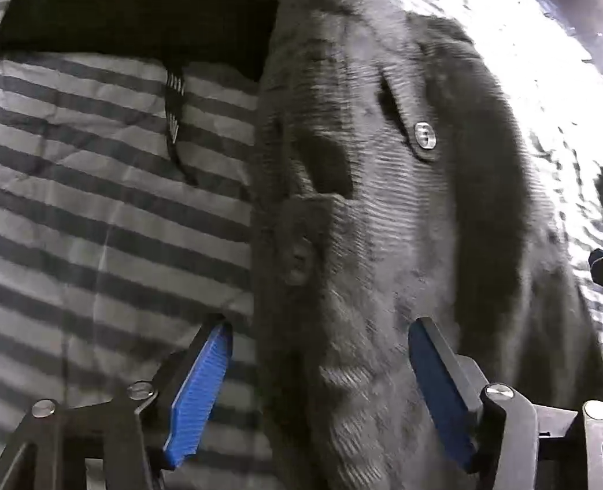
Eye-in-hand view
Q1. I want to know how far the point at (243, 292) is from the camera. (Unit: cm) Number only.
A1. 18.6

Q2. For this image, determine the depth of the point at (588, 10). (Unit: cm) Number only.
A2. 86.7

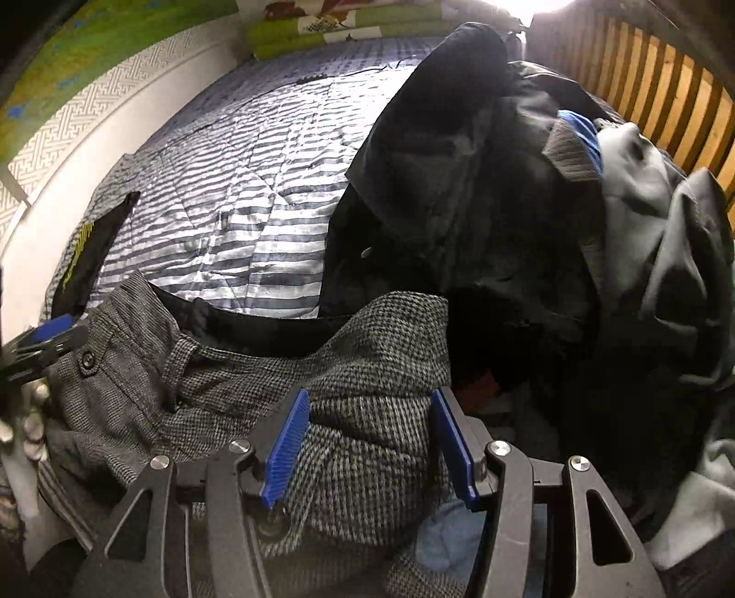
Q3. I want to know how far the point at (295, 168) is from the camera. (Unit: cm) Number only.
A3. 28.9

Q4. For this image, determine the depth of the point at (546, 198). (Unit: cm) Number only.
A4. 11.5

